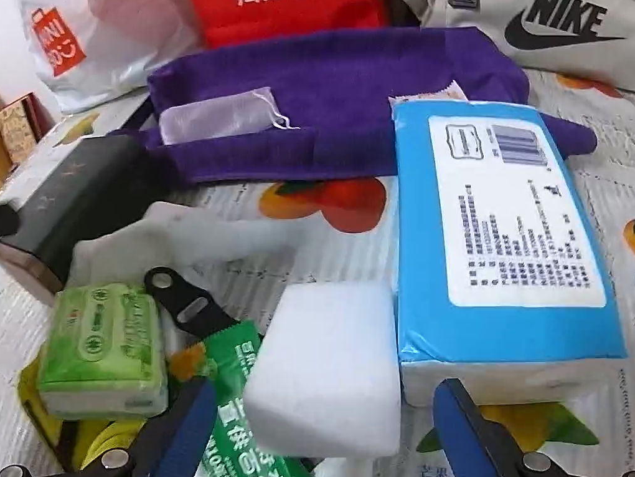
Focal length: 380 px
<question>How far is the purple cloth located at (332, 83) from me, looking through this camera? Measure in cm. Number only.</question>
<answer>33.1</answer>
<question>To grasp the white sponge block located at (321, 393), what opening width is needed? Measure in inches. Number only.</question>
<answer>1.9</answer>
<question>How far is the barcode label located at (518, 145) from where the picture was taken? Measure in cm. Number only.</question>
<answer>16.4</answer>
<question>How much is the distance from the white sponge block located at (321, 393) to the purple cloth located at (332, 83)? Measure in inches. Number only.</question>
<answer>12.3</answer>
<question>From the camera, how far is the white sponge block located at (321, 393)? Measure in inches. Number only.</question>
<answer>4.5</answer>
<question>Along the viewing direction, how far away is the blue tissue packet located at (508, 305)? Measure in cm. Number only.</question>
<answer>12.1</answer>
